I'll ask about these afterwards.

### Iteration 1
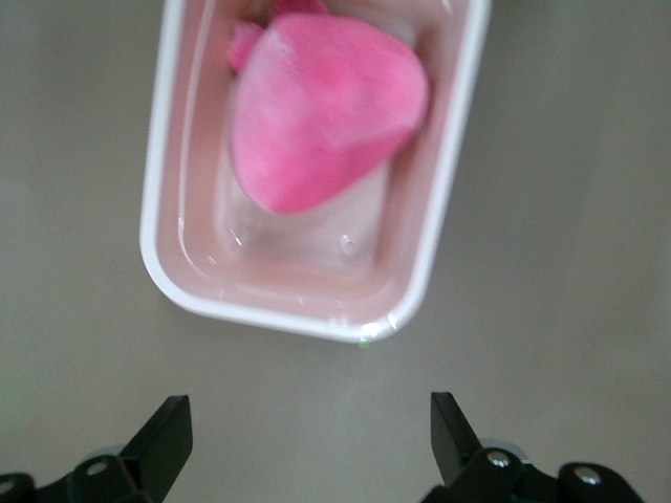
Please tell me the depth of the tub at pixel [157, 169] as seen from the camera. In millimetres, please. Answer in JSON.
{"result_mm": 328}


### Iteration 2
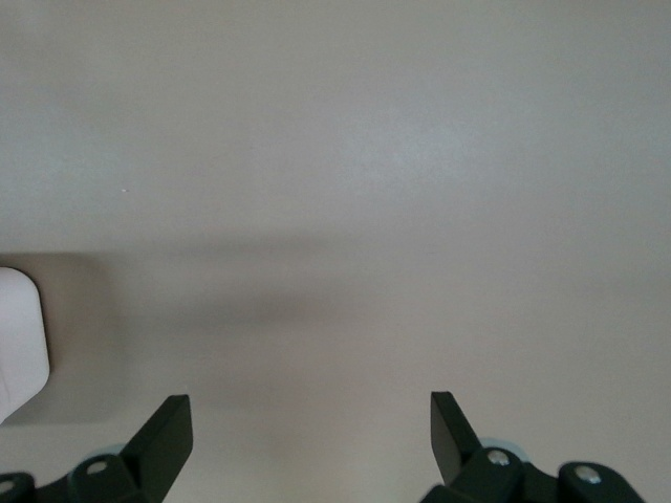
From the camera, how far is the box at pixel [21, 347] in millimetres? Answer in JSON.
{"result_mm": 520}

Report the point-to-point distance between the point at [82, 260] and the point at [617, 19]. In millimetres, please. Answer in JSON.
{"result_mm": 776}

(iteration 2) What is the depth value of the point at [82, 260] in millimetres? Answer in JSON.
{"result_mm": 567}


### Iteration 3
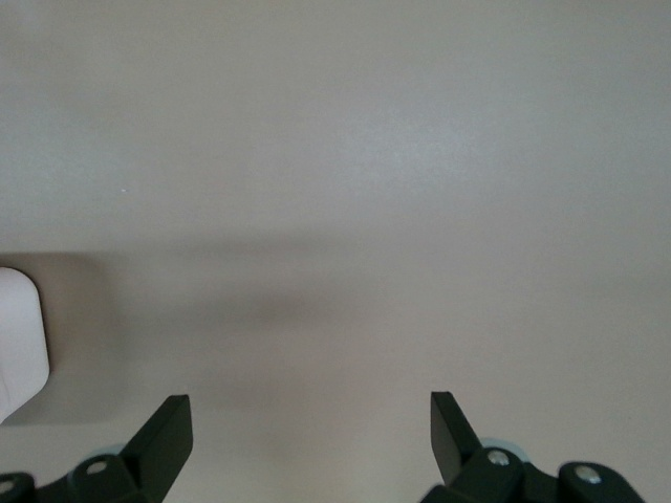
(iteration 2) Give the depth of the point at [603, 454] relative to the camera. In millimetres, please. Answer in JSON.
{"result_mm": 603}

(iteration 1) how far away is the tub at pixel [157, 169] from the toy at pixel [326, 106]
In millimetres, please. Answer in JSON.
{"result_mm": 146}

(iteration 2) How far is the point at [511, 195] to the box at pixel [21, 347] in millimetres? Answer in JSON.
{"result_mm": 674}

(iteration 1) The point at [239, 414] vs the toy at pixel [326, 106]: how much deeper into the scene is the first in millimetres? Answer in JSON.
{"result_mm": 172}

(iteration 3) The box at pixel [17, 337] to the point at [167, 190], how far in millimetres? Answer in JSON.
{"result_mm": 264}

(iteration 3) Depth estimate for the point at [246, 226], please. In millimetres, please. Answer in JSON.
{"result_mm": 556}

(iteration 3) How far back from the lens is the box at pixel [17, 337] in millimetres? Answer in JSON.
{"result_mm": 513}

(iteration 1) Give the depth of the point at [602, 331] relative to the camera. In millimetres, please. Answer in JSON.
{"result_mm": 487}

